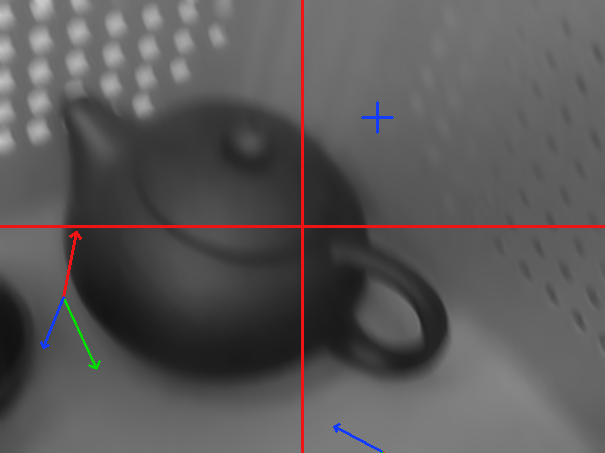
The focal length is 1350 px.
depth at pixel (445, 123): 36.9 cm
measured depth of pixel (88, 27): 34.5 cm
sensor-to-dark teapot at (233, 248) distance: 33.3 cm
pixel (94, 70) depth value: 35.1 cm
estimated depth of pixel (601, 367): 35.7 cm
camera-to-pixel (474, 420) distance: 37.3 cm
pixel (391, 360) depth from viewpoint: 36.9 cm
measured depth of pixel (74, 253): 35.7 cm
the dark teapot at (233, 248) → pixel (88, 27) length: 6.7 cm
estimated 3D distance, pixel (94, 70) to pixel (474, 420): 13.9 cm
